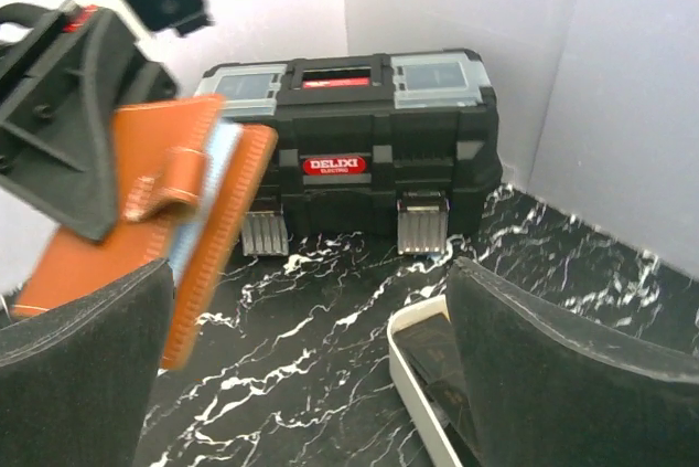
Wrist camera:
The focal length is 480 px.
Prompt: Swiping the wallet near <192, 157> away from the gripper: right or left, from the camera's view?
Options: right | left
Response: left

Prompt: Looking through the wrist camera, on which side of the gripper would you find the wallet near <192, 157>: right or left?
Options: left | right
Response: left

